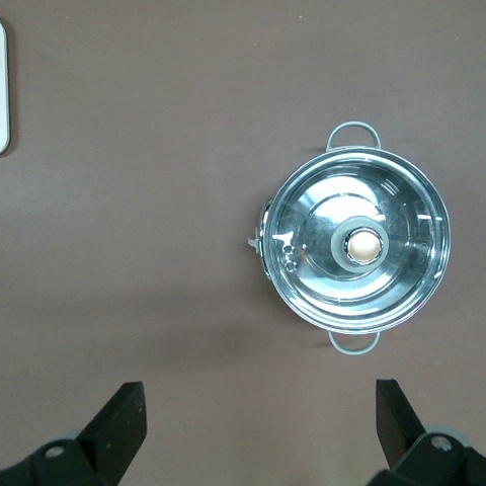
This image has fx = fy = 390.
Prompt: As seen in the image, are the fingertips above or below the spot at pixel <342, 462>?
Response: In the image, the fingertips are above the spot at pixel <342, 462>.

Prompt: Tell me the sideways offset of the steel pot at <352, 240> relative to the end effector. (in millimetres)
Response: Probably 91 mm right.

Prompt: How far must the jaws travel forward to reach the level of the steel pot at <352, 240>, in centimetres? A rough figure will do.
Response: Looks like 30 cm.

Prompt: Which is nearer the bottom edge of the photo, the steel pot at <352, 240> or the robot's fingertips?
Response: The robot's fingertips are closer to the bottom edge than the steel pot at <352, 240>.

